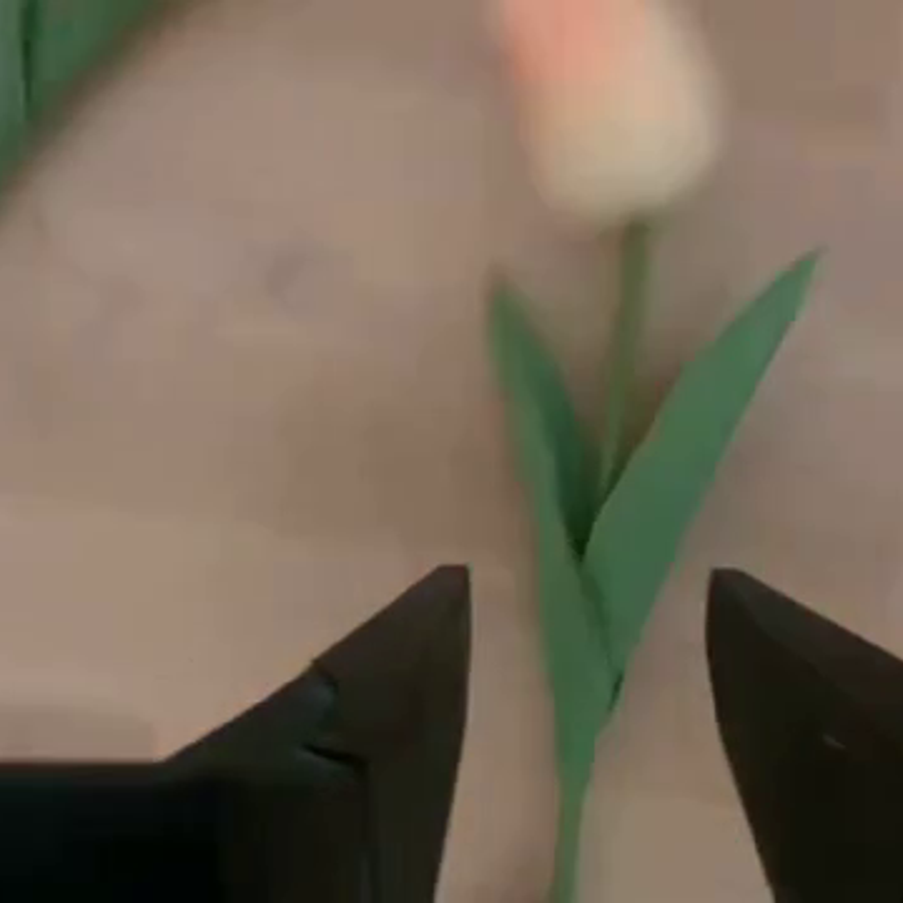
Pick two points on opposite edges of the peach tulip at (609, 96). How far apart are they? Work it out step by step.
Real size ≈ 3.9 cm
Endpoints: (518, 120), (714, 69)
Apparent size = √((714 - 518)² + (120 - 69)²) = 203 px
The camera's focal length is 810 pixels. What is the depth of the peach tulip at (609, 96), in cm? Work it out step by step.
Distance = focal length × real size / apparent size = 810 × 3.9 / 203 = 15.6 cm
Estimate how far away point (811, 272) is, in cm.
16.1
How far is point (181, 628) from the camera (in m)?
0.172
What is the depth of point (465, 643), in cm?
9.3
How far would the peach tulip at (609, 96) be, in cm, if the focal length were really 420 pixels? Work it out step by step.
Distance = focal length × real size / apparent size = 420 × 3.9 / 203 = 8.1 cm
